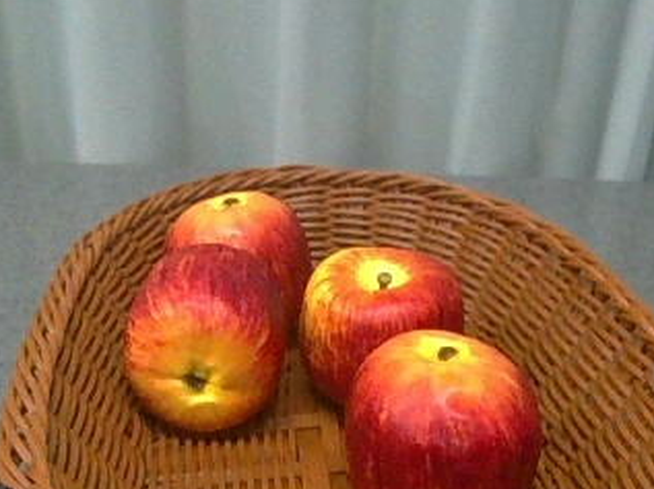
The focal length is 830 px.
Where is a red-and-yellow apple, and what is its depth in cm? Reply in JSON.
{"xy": [442, 417], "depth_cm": 25.9}
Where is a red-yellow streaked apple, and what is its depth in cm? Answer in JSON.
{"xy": [370, 294], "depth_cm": 33.0}
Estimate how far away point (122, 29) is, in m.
0.638
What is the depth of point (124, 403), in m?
0.334
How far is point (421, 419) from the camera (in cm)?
26.1
